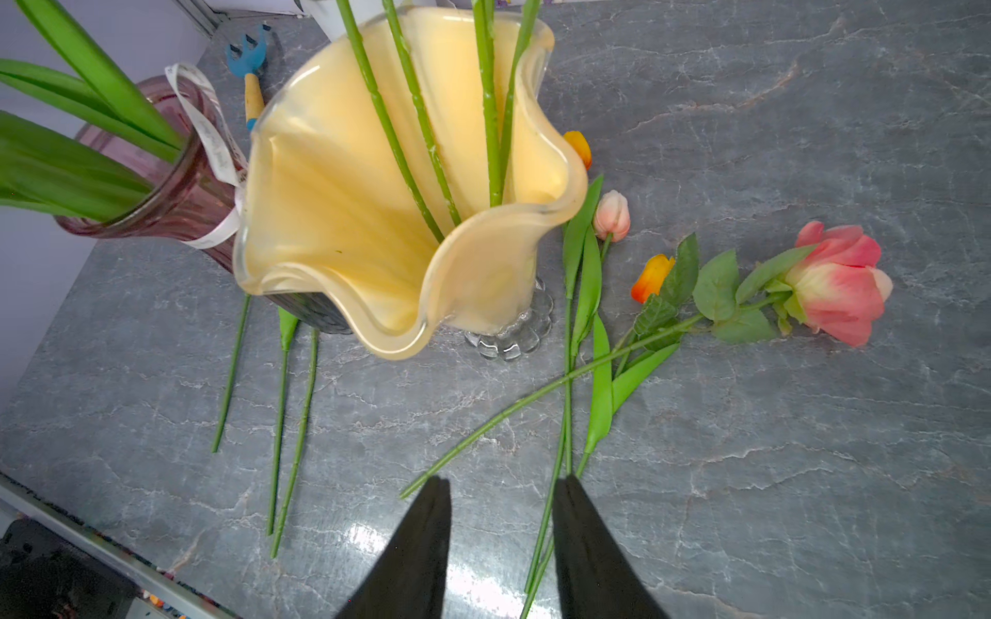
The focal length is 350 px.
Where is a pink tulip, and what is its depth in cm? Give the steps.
Position in the image: (611, 215)
Opposite edges: (609, 234), (619, 193)
Span in the image = sqrt((619 - 609)**2 + (234 - 193)**2) = 42 px
Physical span ~ 3.8 cm
Depth = focal length * physical span / span in the image = 350 * 3.8 / 42 = 31.7 cm
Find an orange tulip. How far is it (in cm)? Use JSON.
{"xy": [652, 276], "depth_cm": 29.0}
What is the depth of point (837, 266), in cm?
24.9
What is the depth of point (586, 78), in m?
0.410
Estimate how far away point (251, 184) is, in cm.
13.5
